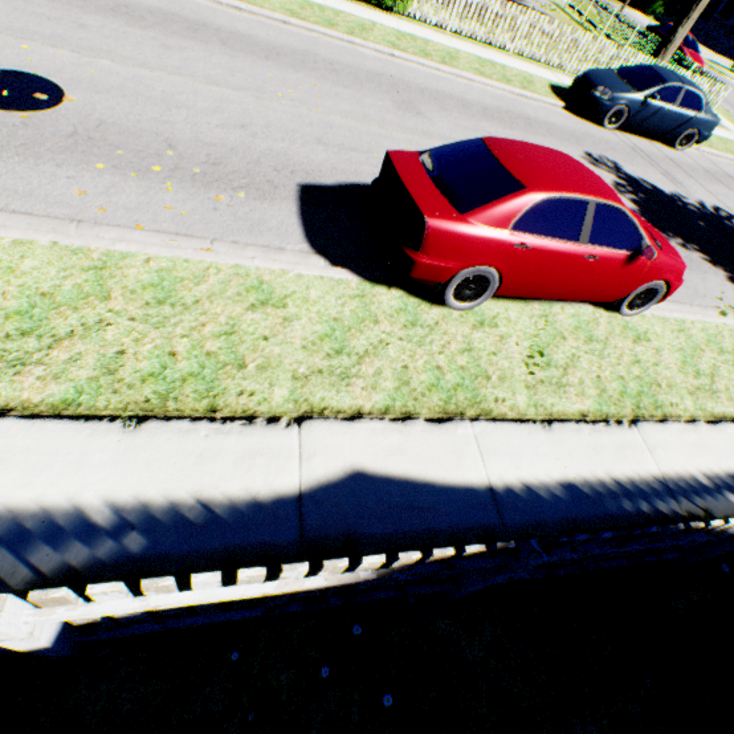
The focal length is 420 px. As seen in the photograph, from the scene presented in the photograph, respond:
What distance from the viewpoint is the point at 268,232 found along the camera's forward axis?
214 inches

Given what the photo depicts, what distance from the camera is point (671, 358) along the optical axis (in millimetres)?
6029

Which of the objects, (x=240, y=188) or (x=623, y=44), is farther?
(x=623, y=44)

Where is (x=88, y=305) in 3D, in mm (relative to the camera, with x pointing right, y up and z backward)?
(-2545, 565, -3977)

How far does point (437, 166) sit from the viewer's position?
4.96 metres

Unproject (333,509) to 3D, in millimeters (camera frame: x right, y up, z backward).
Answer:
(-268, -1150, -3466)

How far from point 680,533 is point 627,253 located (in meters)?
3.75

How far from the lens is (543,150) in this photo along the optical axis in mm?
5326

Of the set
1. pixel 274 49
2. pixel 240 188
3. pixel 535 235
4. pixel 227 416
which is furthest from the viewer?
pixel 274 49

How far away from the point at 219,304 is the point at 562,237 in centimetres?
396

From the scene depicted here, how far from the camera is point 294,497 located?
344 cm

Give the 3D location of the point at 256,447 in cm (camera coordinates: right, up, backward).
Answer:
(-92, -67, -361)

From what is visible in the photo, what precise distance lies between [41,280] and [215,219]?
2001 millimetres

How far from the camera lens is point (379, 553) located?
3354mm

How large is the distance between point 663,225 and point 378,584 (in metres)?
10.3

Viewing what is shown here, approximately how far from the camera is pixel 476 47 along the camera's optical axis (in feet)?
44.8

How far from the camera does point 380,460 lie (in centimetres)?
384

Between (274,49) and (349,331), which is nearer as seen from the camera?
(349,331)

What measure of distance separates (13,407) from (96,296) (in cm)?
124

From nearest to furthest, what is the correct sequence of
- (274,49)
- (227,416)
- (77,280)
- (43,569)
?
(43,569)
(227,416)
(77,280)
(274,49)

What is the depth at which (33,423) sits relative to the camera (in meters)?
3.27

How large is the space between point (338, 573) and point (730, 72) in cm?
4762

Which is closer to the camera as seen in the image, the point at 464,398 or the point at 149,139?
the point at 464,398
